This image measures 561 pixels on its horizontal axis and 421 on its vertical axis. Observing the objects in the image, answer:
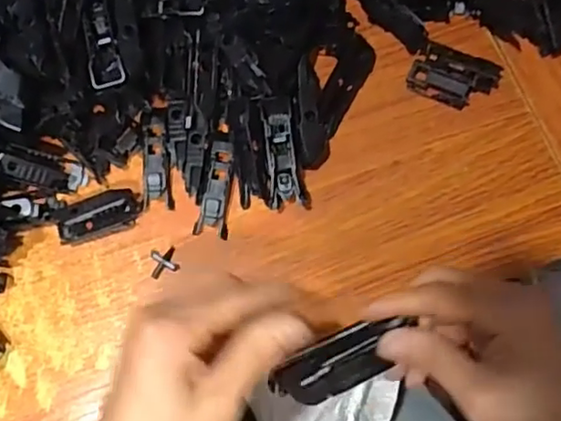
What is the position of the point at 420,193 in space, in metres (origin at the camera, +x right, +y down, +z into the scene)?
(0.088, -0.011, 0.388)

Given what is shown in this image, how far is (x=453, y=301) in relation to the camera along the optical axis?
28.9 cm

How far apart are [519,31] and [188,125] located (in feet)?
0.741

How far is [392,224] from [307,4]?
5.73 inches

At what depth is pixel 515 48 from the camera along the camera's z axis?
41.3cm

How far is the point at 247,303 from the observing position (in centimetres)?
28.5

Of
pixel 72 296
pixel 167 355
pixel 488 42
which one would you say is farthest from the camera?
pixel 488 42

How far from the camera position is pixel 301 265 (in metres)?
0.375

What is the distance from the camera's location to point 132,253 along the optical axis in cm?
37.7

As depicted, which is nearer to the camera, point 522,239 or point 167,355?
point 167,355

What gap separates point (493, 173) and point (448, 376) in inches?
6.10

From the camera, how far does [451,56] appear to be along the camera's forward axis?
1.314ft

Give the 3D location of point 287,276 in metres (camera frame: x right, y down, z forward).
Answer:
(0.004, 0.040, 0.374)

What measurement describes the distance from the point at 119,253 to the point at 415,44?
237mm

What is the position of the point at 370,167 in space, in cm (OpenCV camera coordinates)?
(5.7, -2.7, 39.1)

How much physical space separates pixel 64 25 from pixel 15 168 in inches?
3.56

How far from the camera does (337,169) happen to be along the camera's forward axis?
0.390m

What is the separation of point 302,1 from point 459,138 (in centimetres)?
13.2

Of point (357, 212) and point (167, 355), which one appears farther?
point (357, 212)

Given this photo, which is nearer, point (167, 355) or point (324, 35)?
point (167, 355)

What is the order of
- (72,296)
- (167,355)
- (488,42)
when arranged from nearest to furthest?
1. (167,355)
2. (72,296)
3. (488,42)

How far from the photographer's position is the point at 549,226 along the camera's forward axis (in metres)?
0.379

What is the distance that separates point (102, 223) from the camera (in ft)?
1.250
